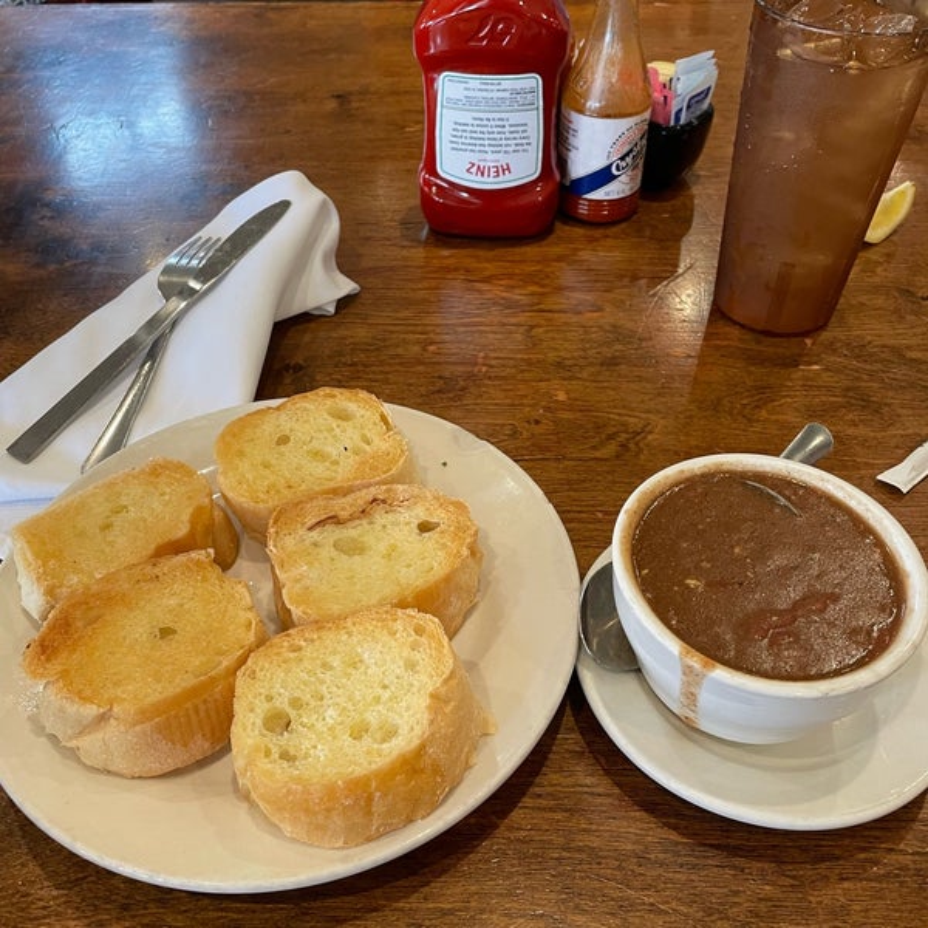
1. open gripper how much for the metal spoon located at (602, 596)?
about 47 mm
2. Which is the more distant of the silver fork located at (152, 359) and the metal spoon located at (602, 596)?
the silver fork
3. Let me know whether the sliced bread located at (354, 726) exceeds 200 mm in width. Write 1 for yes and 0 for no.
0
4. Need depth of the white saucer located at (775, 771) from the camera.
about 584 mm
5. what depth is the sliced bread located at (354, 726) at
about 586 mm
